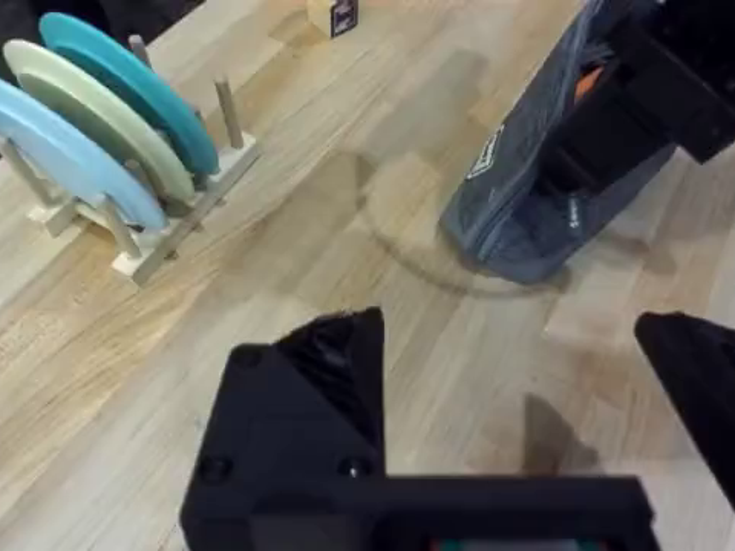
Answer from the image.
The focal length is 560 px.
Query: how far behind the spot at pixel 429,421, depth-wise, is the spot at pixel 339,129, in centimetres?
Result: Approx. 10.6 cm
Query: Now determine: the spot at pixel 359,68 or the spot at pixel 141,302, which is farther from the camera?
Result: The spot at pixel 359,68
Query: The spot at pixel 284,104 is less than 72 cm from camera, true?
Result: Yes
